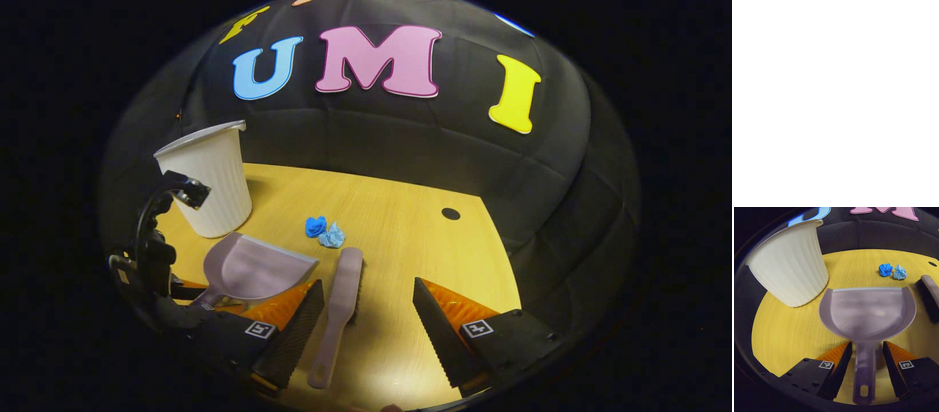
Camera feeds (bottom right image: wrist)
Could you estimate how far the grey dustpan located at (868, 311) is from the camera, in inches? ~6.6 in
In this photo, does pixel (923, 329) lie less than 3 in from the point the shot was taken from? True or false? false
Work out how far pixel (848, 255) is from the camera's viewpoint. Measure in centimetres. ~38.0 cm
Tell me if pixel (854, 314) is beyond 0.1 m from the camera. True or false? true
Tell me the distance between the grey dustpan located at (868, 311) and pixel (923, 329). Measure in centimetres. ~13.0 cm
